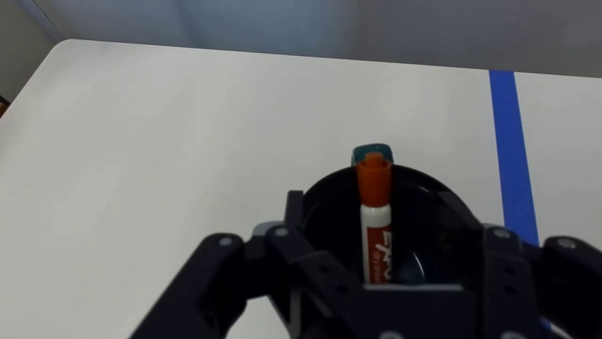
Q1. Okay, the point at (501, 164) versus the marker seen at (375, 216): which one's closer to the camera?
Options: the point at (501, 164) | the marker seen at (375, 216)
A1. the marker seen at (375, 216)

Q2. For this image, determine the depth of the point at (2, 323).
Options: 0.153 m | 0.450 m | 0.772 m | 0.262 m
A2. 0.262 m

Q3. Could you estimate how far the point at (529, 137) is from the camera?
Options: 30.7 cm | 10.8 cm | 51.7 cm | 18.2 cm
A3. 30.7 cm

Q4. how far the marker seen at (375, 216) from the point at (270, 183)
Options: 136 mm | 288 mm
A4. 136 mm

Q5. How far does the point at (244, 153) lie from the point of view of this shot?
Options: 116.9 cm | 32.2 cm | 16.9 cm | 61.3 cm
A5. 32.2 cm

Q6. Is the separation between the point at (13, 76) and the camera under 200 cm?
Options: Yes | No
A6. Yes

